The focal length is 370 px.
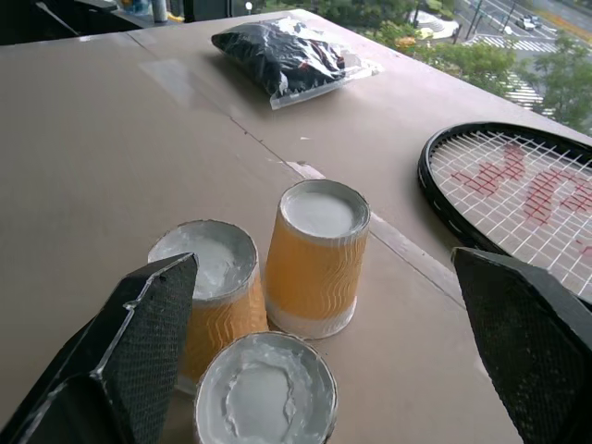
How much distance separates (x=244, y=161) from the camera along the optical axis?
0.369m

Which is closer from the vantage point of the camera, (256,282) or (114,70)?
(256,282)

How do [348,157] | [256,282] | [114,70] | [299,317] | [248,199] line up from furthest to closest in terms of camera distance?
[114,70] > [348,157] > [248,199] > [299,317] > [256,282]

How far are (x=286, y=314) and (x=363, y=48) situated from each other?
1.892ft

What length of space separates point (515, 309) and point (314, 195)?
6.08 inches

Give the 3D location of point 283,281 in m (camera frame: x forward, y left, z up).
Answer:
(0.222, 0.005, -0.036)

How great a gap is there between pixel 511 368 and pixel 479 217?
0.293 meters

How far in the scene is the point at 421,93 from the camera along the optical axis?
0.532m

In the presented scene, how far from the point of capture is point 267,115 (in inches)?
17.14

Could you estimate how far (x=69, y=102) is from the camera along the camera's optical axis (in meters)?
0.421

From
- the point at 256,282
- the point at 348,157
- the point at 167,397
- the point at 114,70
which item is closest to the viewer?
the point at 167,397

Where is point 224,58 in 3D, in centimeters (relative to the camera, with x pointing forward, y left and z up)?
(54.3, 10.3, 24.7)

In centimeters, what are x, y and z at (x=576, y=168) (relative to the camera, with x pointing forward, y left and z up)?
(41.3, -32.7, 6.3)

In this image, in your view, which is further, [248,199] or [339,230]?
[248,199]

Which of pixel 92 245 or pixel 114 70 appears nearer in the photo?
pixel 92 245

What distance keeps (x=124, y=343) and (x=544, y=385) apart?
0.247ft

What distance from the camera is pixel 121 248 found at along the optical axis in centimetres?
28.0

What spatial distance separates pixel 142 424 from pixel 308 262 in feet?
0.466

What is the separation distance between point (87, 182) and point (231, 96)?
0.214 metres

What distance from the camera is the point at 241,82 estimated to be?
0.491 metres

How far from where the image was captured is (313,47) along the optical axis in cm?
48.6

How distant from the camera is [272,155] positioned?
379mm

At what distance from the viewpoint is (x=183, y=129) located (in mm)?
402
